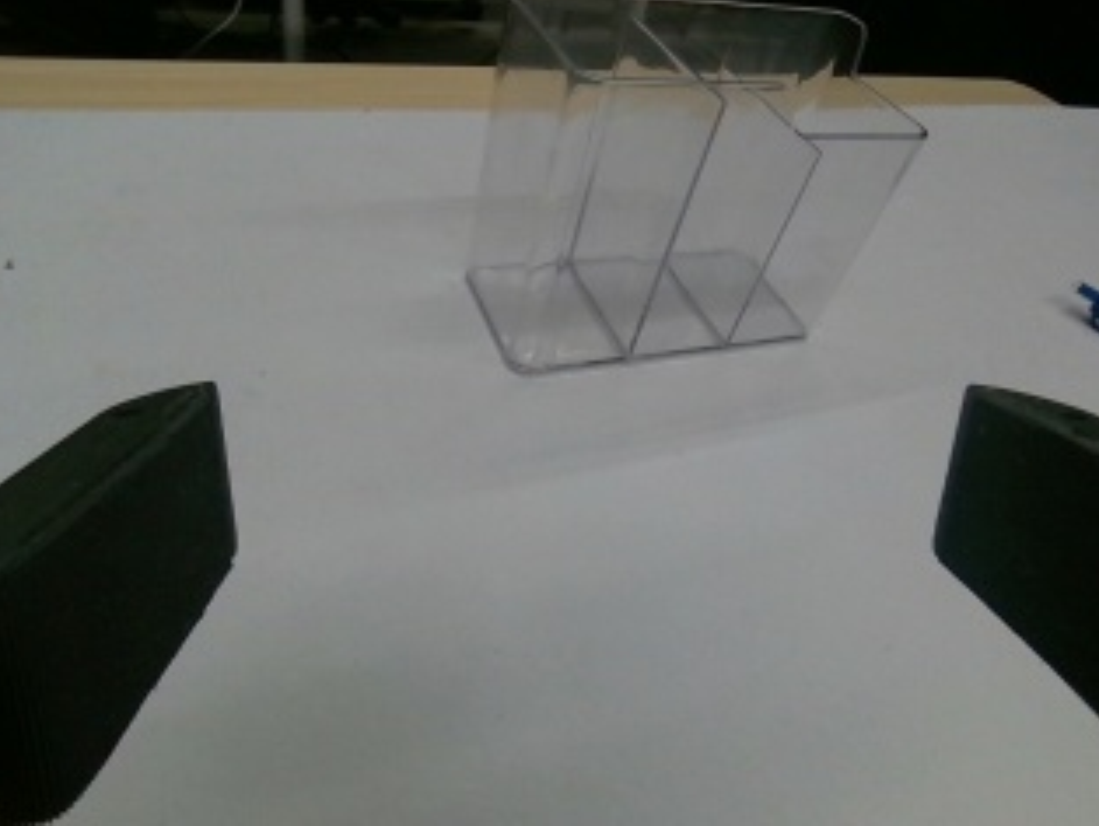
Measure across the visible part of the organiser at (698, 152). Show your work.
Real size ≈ 14.1 cm
Edge pixels: (482, 175), (883, 208)
Apparent size = √((883 - 482)² + (208 - 175)²) = 402 px
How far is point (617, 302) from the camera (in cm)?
25.3
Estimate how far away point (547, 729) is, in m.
0.175
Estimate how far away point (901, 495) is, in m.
0.248
